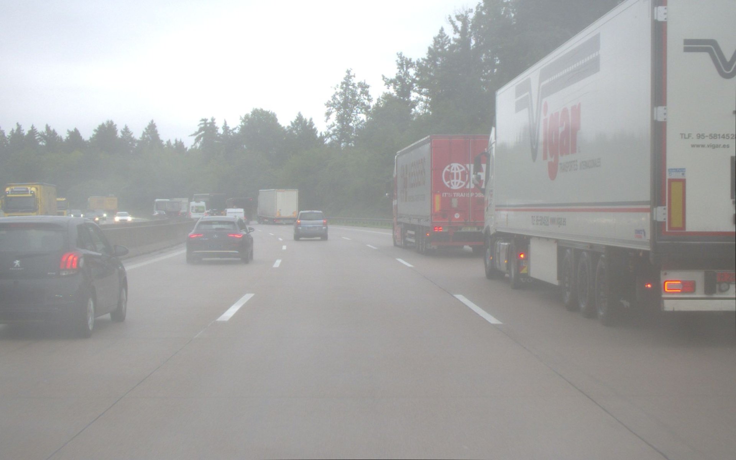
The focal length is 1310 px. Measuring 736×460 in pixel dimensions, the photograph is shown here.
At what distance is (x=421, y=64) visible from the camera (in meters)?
41.1

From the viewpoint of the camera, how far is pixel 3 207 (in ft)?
45.3

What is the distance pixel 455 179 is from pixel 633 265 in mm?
27768

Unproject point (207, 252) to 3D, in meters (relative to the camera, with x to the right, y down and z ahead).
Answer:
(-4.35, 0.75, 36.19)

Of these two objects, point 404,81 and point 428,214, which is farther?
point 428,214

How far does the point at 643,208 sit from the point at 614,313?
3.70 ft

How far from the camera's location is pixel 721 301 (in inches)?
532

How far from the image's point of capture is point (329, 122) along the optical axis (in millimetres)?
41321

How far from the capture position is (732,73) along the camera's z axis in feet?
43.9

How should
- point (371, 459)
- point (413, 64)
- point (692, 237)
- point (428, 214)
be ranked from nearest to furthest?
point (371, 459) < point (692, 237) < point (413, 64) < point (428, 214)

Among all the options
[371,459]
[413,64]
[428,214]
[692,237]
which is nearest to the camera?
[371,459]

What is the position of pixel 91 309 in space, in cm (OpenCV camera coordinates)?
(-289, 88, 1387)

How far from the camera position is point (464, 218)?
41.2 metres

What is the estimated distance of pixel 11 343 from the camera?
13.7m

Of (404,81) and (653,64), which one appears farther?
(404,81)

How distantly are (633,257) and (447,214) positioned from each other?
90.6ft

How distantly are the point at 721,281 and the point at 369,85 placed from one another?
28394 mm

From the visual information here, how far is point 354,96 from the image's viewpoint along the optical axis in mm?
41356

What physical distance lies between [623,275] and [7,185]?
6.46 meters

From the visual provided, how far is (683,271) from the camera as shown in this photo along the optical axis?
13512mm

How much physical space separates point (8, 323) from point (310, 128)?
2792 centimetres

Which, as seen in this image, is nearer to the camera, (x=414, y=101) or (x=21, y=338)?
(x=21, y=338)

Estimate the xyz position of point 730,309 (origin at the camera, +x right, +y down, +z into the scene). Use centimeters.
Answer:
(373, 86, 1344)
